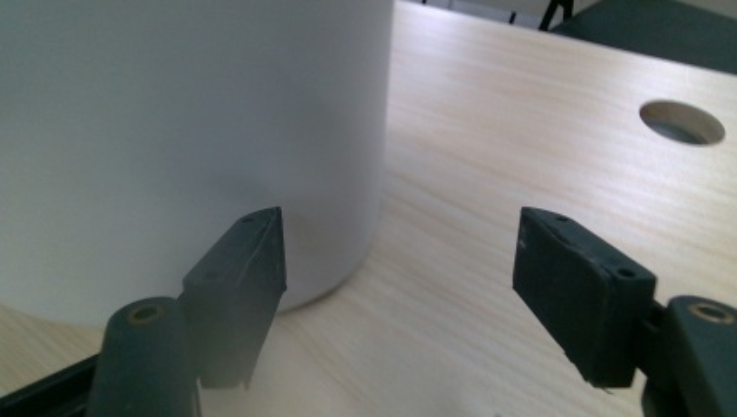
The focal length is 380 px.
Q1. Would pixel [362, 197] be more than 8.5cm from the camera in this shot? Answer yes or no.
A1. yes

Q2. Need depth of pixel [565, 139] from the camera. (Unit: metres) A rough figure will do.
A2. ~0.25m

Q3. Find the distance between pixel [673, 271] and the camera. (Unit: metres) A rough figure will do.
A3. ~0.18m

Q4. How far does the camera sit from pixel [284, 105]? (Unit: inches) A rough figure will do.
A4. ~5in

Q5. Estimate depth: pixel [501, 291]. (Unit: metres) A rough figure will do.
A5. ~0.18m

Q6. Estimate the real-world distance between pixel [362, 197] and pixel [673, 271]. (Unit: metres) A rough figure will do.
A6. ~0.16m

